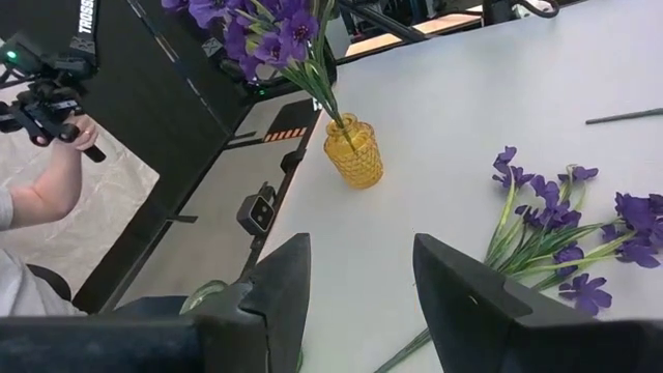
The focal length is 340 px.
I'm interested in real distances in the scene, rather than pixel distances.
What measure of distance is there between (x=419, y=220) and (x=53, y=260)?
6.645 feet

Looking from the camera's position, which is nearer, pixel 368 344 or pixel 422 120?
pixel 368 344

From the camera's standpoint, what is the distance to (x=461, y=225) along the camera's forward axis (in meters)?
0.39

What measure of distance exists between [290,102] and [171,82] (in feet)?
3.16

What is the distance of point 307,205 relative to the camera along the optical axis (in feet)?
1.71

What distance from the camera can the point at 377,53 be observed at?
795mm

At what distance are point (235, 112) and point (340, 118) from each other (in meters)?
2.79

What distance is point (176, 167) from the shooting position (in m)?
2.43

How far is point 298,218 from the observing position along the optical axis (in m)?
0.51

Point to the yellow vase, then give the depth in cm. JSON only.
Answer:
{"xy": [354, 153], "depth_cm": 46.9}

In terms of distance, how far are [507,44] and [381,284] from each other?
51.0 cm

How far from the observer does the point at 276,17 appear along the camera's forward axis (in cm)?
25.4

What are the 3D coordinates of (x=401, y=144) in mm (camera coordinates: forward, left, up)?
(532, -108, 69)

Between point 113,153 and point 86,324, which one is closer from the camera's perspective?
point 86,324

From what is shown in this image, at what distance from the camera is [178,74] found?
2501mm

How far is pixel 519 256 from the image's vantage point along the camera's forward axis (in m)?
0.32

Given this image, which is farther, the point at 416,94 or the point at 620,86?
the point at 416,94

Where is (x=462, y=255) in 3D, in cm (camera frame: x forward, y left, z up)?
(8.9, -3.4, -1.8)
